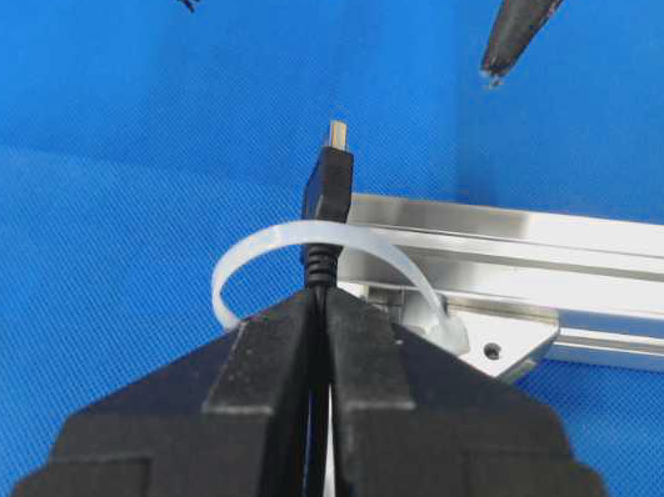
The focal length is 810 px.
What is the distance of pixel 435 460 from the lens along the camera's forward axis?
0.265ft

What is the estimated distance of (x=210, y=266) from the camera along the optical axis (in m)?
0.21

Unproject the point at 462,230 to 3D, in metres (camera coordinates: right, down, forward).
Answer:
(0.030, -0.004, 0.190)

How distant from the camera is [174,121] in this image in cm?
24.5

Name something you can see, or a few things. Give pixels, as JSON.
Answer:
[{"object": "wire", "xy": [326, 184]}]

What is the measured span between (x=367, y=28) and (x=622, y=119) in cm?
8.6

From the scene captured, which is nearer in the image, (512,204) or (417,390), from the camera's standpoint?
(417,390)

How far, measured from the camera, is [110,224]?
0.732 feet

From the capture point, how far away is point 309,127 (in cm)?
24.3

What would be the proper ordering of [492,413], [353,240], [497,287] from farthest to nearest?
[497,287] > [353,240] > [492,413]

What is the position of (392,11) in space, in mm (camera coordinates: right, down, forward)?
(20, -79, 273)

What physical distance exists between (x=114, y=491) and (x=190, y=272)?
0.455 feet

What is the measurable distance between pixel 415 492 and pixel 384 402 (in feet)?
0.06

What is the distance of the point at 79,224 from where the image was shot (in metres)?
0.22

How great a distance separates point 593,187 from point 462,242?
6.3 cm

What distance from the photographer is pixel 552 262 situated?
0.613 feet

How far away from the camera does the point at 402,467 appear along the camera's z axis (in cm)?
8.0

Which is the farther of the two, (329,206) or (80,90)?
(80,90)
